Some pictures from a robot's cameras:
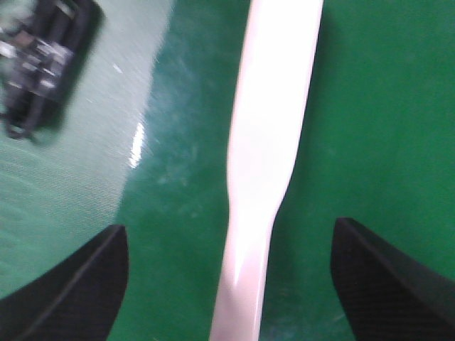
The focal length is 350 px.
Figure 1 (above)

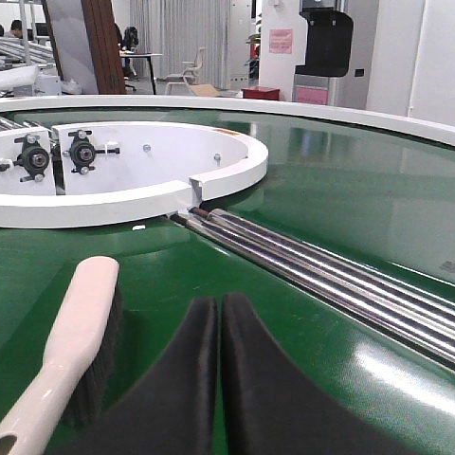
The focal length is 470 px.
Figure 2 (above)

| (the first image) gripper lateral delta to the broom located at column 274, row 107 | Right by 27 mm. |
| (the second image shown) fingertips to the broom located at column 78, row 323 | 235 mm. |
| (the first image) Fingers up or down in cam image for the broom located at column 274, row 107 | Up. |
